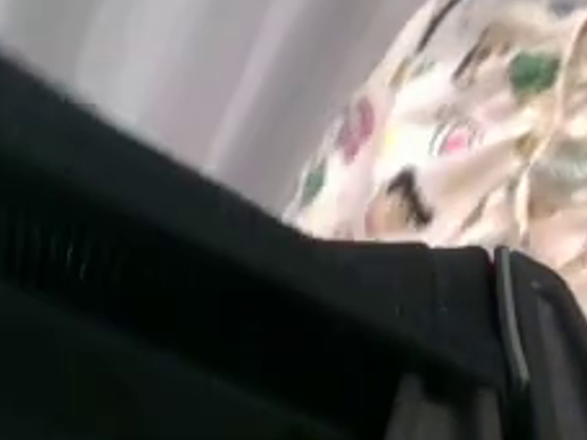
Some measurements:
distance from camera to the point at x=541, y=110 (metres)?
0.51 metres
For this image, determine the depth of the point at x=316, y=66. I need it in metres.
1.34 metres
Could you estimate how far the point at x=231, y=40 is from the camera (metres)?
1.38 metres
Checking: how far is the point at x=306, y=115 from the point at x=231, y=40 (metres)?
0.16 metres
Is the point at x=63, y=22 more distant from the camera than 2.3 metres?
No
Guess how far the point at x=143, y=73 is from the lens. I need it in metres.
1.46 metres
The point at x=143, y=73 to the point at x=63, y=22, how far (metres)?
0.15 metres
